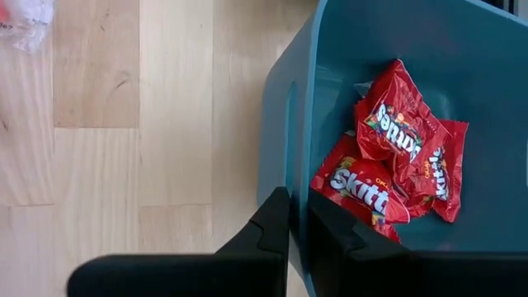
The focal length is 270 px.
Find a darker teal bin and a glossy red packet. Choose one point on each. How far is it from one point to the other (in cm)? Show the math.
Darker teal bin: at (457, 40), depth ≈ 15.7 cm
Glossy red packet: at (352, 181), depth ≈ 16.4 cm
Gap in the image plane ≈ 10.5 cm
Depth gap = 16.4 - 15.7 = 0.7 cm
Straight-line distance = √(gap in the image plane² + depth gap²) = √(10.5² + 0.7²) = 10.5 cm
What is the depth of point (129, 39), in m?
0.17
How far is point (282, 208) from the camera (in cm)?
8.4
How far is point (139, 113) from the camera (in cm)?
16.9
